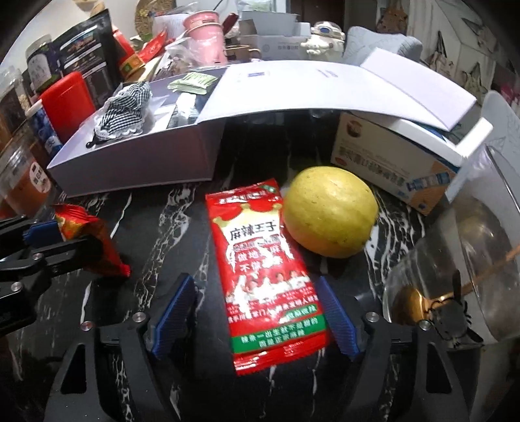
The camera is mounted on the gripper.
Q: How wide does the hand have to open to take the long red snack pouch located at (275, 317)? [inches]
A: 2.1 inches
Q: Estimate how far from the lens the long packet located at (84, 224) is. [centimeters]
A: 8.5 centimeters
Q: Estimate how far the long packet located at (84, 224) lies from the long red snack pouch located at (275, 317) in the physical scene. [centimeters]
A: 12.4 centimeters
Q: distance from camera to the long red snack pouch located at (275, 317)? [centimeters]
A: 10.2 centimeters
